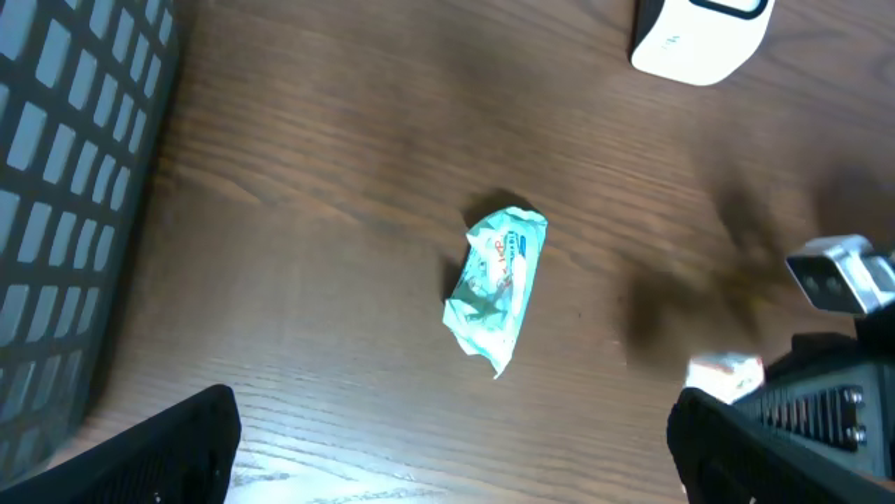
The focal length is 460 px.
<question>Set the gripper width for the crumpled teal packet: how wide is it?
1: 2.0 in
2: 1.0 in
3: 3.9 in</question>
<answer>1</answer>
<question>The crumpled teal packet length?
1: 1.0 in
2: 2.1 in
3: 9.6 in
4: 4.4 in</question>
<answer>4</answer>
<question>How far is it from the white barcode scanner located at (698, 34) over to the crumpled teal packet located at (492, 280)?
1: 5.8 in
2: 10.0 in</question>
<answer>2</answer>
